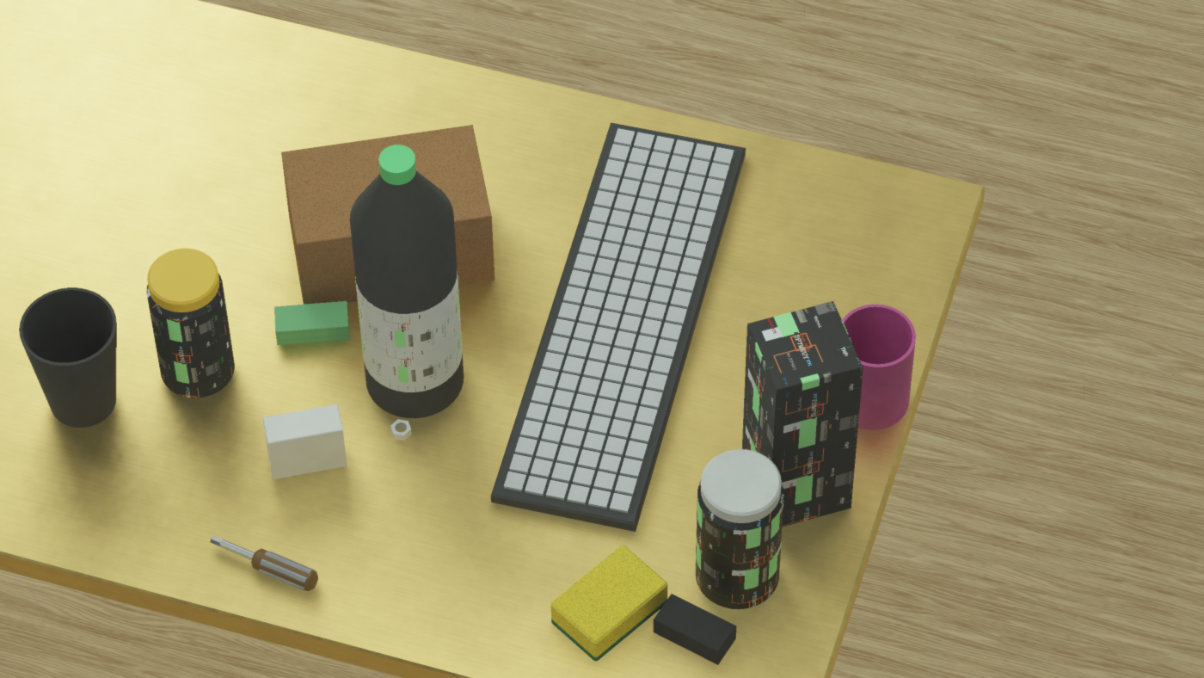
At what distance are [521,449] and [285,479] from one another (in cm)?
20.9

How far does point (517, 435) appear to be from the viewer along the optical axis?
128.62 inches

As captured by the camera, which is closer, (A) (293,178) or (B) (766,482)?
(B) (766,482)

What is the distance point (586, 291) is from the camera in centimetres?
336.1

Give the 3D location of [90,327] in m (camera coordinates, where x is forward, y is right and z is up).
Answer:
(3.275, -0.451, 0.010)

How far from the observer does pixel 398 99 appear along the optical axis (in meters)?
3.515

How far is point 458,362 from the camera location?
3.278 m

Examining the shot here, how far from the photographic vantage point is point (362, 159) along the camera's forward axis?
3.348 m

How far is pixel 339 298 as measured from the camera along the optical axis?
336.5cm

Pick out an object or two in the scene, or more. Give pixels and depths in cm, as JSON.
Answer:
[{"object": "jar", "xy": [190, 323], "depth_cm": 321.4}, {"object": "keyboard", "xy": [619, 328], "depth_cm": 333.2}]

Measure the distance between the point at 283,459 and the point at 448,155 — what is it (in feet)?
1.067

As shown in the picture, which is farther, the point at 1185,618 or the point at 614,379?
the point at 1185,618

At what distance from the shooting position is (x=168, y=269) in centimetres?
321.6

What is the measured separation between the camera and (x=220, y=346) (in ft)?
10.709

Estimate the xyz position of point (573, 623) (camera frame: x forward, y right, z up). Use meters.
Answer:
(3.133, -0.024, -0.240)

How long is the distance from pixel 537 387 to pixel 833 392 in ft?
1.073

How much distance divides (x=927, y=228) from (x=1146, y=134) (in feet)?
3.729

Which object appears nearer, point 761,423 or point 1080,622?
point 761,423
